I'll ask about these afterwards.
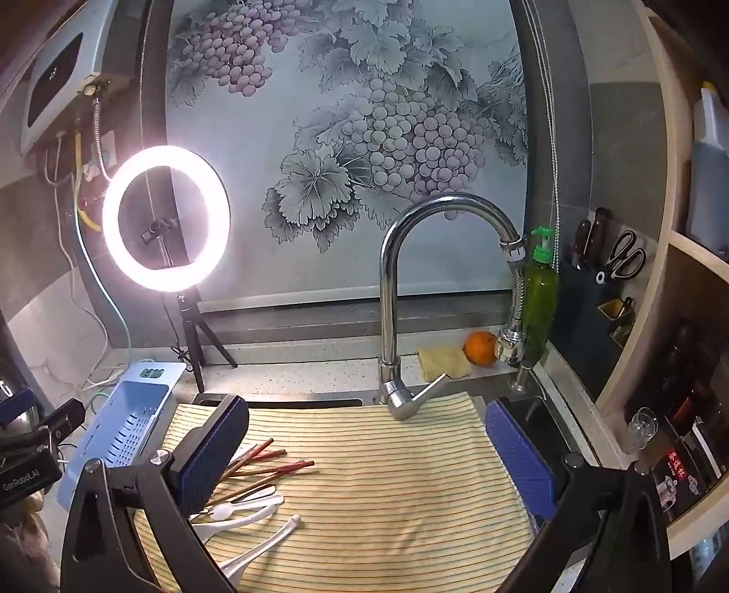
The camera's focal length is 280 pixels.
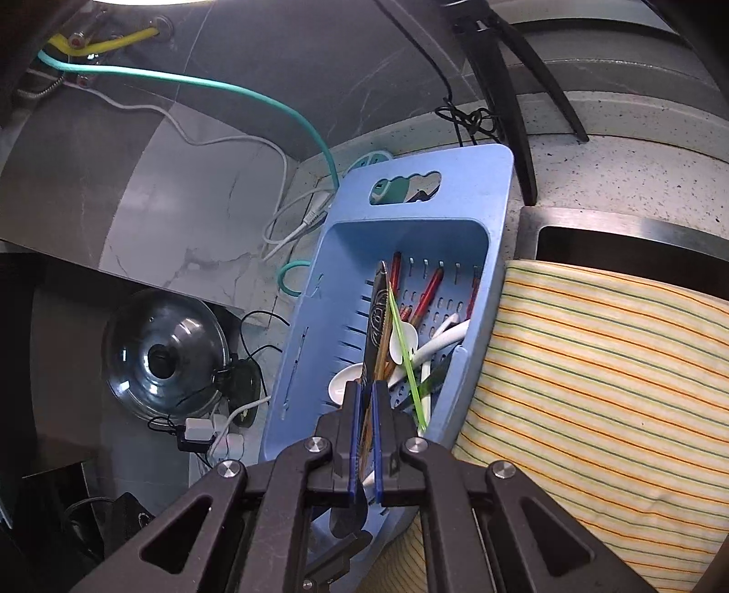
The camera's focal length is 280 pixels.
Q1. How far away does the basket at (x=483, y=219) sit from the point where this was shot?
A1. about 15.1 cm

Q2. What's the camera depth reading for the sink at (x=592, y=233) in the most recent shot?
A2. about 16.6 cm

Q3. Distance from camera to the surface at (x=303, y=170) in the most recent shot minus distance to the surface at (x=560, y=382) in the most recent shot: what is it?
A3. about 32.7 cm

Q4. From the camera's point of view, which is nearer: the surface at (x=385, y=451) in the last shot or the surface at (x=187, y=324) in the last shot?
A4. the surface at (x=385, y=451) in the last shot

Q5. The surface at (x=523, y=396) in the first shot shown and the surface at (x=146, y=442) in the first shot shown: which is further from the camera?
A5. the surface at (x=523, y=396) in the first shot shown

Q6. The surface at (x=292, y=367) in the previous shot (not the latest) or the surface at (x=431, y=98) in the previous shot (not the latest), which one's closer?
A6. the surface at (x=431, y=98) in the previous shot (not the latest)

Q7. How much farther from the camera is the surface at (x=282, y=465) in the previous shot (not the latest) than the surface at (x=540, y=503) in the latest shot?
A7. 29.5 cm

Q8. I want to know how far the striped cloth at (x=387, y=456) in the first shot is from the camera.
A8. about 35.1 cm

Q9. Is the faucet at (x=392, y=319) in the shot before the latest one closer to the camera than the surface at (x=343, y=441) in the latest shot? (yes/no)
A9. no

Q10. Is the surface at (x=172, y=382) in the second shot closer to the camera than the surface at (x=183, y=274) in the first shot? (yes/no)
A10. no

